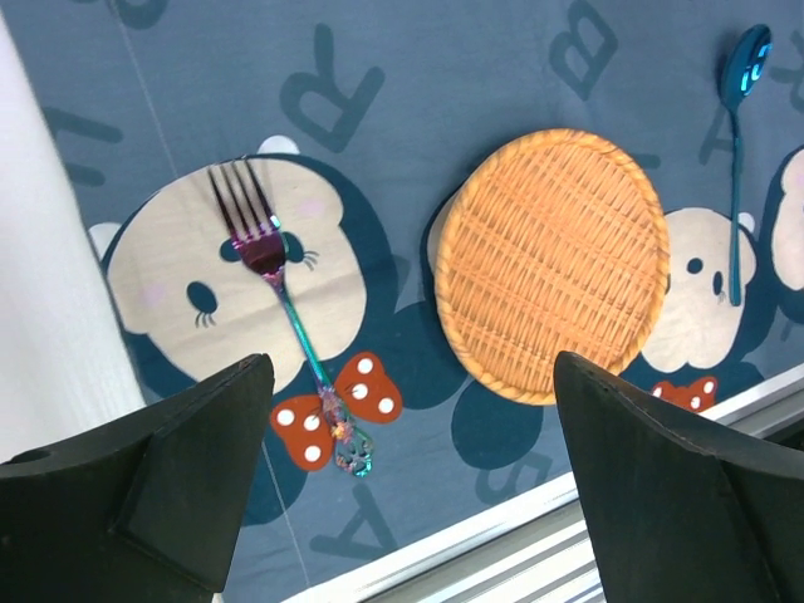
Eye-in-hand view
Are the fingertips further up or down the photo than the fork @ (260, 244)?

Down.

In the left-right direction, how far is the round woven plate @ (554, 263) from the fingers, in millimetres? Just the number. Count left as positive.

-97

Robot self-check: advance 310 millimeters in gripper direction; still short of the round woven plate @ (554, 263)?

No.

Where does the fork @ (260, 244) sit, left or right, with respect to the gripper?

left

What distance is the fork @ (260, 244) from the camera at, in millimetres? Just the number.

273

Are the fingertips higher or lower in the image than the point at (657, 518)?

Higher.

